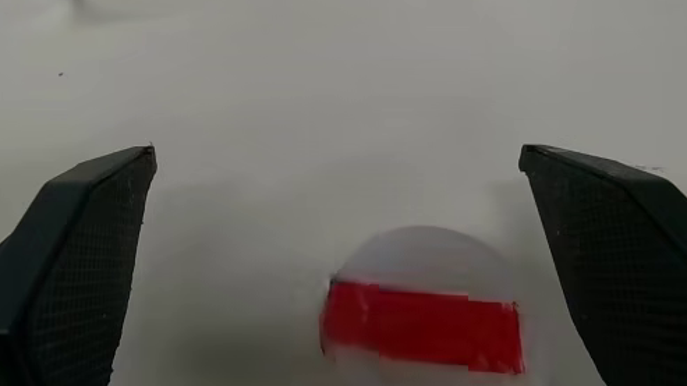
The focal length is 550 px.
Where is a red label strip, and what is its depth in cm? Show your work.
Position in the image: (449, 329)
Endpoints: (324, 312), (520, 341)
Size in the image = √((520 − 324)² + (341 − 312)²) = 198 px
Physical size ≈ 3.1 cm
Distance = focal length × physical size ÷ size in the image = 550 × 3.1 ÷ 198 = 8.6 cm
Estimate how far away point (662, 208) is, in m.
0.069
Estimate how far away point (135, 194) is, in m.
0.093
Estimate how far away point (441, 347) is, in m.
0.086
